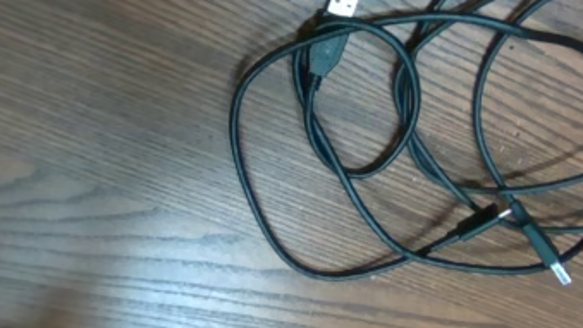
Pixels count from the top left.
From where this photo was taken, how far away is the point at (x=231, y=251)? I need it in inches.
12.4in
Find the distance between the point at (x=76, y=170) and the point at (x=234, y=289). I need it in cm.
11.2cm
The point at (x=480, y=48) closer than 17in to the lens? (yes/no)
yes
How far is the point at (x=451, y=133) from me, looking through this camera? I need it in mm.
298mm
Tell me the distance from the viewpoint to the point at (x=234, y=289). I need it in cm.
32.3cm
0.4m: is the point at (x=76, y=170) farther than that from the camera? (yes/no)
no
